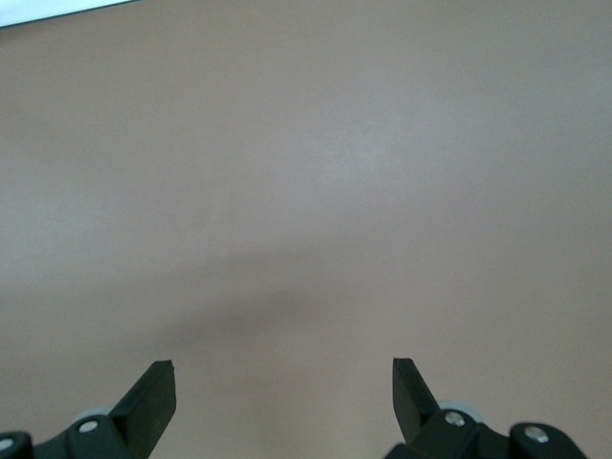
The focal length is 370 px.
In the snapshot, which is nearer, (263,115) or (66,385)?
(263,115)

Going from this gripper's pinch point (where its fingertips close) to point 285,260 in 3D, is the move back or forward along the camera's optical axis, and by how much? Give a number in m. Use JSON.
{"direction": "forward", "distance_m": 0.469}

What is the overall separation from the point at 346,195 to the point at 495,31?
35.2 cm

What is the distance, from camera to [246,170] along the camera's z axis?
62.3cm

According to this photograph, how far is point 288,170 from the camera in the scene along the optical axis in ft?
2.036

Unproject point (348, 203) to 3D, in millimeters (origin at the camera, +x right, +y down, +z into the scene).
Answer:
(67, -47, 623)

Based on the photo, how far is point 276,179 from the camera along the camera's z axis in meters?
0.623

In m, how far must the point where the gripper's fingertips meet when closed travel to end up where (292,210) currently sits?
0.471

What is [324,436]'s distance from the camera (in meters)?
0.662

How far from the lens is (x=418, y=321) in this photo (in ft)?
2.084

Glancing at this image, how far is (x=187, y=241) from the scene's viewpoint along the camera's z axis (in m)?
0.637

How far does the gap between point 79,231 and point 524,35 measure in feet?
2.645

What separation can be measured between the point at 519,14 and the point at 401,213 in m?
0.363

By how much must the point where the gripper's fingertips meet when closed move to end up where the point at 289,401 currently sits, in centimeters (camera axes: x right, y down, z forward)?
(-2.3, 24.4, 49.3)

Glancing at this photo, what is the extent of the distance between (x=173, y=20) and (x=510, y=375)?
2.713 feet

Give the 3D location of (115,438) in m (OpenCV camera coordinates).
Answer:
(-0.053, 0.057, 0.100)

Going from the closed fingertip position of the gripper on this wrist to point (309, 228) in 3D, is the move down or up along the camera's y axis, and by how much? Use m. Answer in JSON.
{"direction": "up", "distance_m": 0.065}

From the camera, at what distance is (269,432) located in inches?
26.17

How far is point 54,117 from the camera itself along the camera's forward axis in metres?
0.622

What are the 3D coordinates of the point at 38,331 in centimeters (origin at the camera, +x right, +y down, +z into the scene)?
(-48.2, 18.0, 65.5)

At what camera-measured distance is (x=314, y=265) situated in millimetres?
632

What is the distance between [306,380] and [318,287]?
6.64 inches

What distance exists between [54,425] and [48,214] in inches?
15.19

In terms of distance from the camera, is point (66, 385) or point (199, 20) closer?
point (199, 20)
